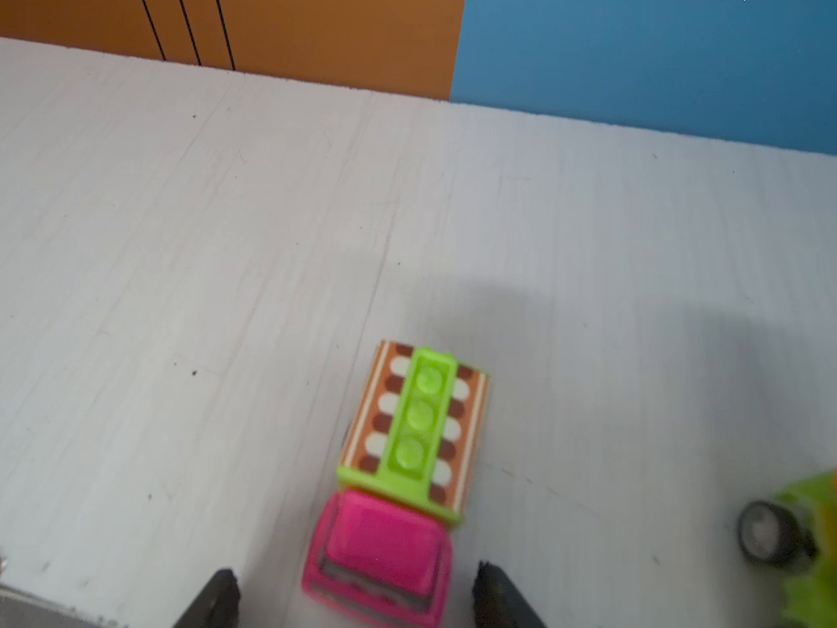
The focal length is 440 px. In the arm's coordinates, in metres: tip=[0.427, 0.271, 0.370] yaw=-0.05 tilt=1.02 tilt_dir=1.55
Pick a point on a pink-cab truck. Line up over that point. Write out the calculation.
Pink-cab truck: at (396, 496)
Where the gripper would land: (352, 590)
Gap right in the image ≈ 0.009 m
Gap up in the image ≈ 0.012 m
Image right, in the arm's axes = (cos(yaw), sin(yaw)) = (cos(-0.05), sin(-0.05)) = (0.999, -0.050)
Image up, in the arm's axes = (-sin(yaw), cos(yaw)) = (0.050, 0.999)
Move = gap right · image right + gap up · image up = 0.009 · (0.999, -0.050) + 0.012 · (0.050, 0.999) = (0.010, 0.012) m
Goal = tip + move = (0.427, 0.271) + (0.010, 0.012) = (0.437, 0.283) m
Length of the move = √(0.010² + 0.012²) = 0.016 m
Lined up to begin with (within 0.02 m)? 0.016 < 0.02, so yes
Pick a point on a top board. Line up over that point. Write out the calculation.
Top board: at (85, 264)
Where the gripper would land: (352, 590)
Gap right in the image ≈ -0.091 m
Gap up in the image ≈ 0.092 m
Image right, in the arm's axes = (cos(yaw), sin(yaw)) = (cos(-0.05), sin(-0.05)) = (0.999, -0.050)
Image up, in the arm's axes = (-sin(yaw), cos(yaw)) = (0.050, 0.999)
Move = gap right · image right + gap up · image up = -0.091 · (0.999, -0.050) + 0.092 · (0.050, 0.999) = (-0.086, 0.096) m
Goal = tip + move = (0.427, 0.271) + (-0.086, 0.096) = (0.341, 0.367) m
Length of the move = √((-0.086)² + 0.096²) = 0.129 m
Lined up to begin with (within 0.02 m)? 0.129 ≥ 0.02, so no
